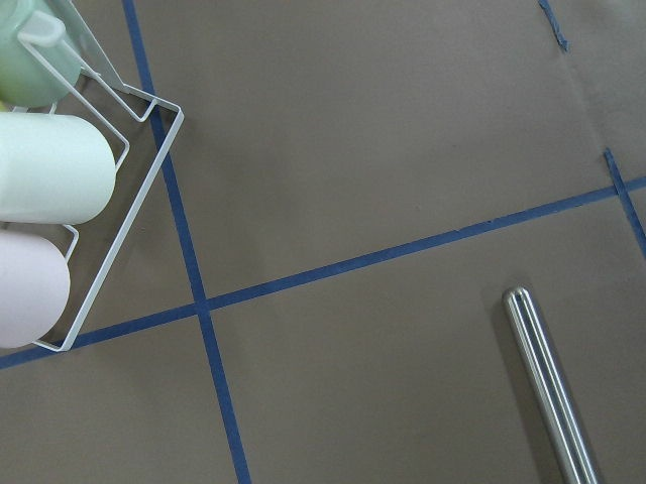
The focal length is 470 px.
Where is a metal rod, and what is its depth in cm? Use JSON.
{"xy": [537, 352], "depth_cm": 40.2}
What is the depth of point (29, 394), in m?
0.372
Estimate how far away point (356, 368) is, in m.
0.395
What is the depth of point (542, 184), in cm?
43.8
